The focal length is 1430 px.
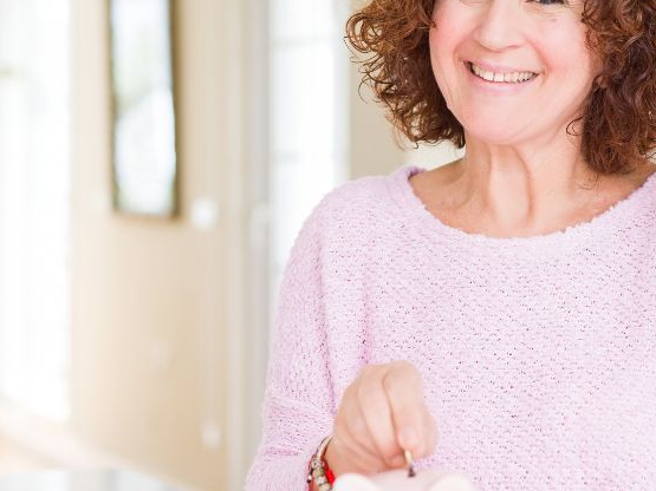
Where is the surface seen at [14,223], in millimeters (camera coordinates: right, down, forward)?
(-1627, -114, 7572)

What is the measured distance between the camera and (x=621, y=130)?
1496 mm

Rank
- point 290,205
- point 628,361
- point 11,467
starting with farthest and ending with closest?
point 11,467 > point 290,205 > point 628,361

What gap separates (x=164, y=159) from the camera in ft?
18.6

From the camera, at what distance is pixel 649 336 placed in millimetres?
1413

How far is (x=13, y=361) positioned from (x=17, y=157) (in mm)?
1068

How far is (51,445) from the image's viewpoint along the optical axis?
6830 mm

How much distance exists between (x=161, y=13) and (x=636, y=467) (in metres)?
4.51

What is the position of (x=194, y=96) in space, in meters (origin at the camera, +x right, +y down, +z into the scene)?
(-0.50, -0.56, 5.43)

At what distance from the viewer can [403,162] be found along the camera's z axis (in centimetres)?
337

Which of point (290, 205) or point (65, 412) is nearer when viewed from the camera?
point (290, 205)

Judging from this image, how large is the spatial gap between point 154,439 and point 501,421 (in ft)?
14.9

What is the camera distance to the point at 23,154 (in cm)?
749

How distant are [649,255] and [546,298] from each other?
4.5 inches

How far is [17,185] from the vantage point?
7.56 metres

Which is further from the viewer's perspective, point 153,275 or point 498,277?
point 153,275

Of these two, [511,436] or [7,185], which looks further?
[7,185]

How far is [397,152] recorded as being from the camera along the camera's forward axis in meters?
3.44

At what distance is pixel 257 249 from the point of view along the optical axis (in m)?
5.14

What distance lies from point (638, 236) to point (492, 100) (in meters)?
0.21

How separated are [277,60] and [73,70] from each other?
1.69 metres

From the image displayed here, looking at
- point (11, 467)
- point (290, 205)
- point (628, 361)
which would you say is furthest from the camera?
point (11, 467)

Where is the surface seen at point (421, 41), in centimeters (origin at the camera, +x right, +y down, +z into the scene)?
(10, -23, 160)
